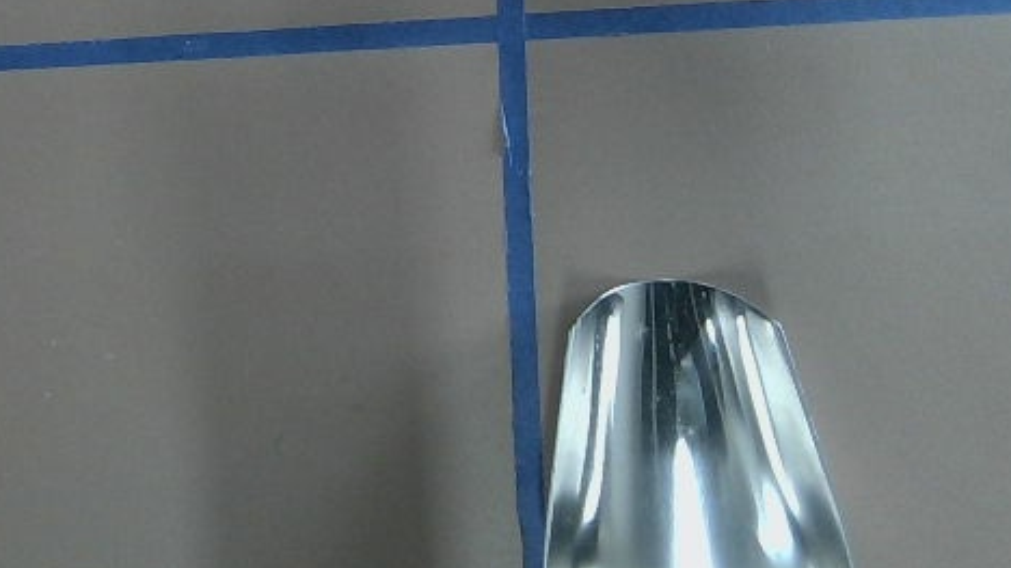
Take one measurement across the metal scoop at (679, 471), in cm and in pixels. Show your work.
Physical size ≈ 9.0 cm
Opposite edges: (551, 471), (826, 471)
Size in the image = 826 - 551 = 275 px
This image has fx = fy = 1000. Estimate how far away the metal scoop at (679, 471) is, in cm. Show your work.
Depth = focal length · physical size / size in the image = 1000 · 9.0 / 275 = 32.7 cm
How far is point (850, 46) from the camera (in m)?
0.349
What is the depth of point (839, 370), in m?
0.347
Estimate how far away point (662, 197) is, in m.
0.356
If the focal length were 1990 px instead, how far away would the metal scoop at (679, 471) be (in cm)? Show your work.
Depth = focal length · physical size / size in the image = 1990 · 9.0 / 275 = 65.1 cm
